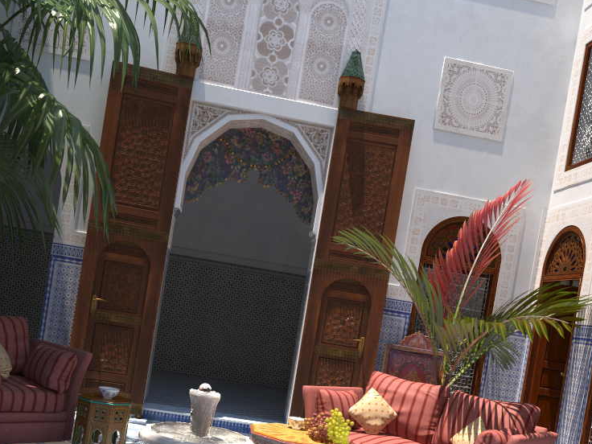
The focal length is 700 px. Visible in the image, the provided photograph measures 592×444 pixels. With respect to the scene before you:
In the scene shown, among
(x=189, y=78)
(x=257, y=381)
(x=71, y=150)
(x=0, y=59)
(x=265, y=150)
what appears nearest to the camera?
(x=71, y=150)

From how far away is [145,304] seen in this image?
510cm

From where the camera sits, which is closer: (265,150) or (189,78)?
(189,78)

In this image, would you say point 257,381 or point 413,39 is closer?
point 413,39

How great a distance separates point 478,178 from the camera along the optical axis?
18.3 ft

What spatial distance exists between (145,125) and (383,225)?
188cm

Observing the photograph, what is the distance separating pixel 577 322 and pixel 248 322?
4100mm

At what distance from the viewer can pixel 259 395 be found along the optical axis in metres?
6.97

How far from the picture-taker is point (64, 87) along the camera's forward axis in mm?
5305

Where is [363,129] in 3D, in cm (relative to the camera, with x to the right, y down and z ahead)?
(50, -67, 541)

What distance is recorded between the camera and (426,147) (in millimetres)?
5547

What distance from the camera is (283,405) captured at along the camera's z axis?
6458mm

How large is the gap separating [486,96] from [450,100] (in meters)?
0.28

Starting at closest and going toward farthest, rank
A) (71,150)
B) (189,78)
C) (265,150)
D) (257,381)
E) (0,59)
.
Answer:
(71,150), (0,59), (189,78), (265,150), (257,381)

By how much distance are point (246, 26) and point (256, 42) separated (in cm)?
13

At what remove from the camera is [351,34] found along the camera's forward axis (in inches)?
219

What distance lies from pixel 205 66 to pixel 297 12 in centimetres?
80

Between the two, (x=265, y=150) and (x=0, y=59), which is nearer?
(x=0, y=59)

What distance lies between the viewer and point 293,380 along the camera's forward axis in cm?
522

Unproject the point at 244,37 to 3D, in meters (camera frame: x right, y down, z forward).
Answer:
(-0.38, -1.34, 5.48)

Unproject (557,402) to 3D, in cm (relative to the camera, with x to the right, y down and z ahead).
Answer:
(201, 138, 526)

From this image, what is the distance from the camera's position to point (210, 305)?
26.1 ft

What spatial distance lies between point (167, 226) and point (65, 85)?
4.08ft
